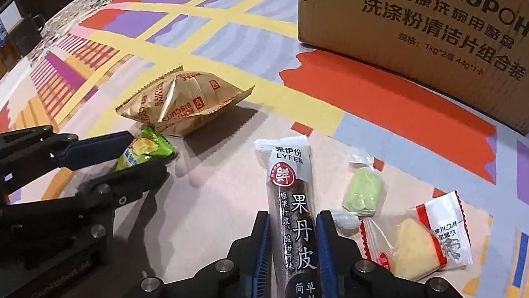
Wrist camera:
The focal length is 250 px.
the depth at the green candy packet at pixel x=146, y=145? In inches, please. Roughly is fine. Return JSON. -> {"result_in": 6}
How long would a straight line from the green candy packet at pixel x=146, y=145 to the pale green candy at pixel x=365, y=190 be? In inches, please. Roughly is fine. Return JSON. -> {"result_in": 5}
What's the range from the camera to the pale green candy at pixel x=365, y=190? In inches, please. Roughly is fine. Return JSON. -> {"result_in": 5}
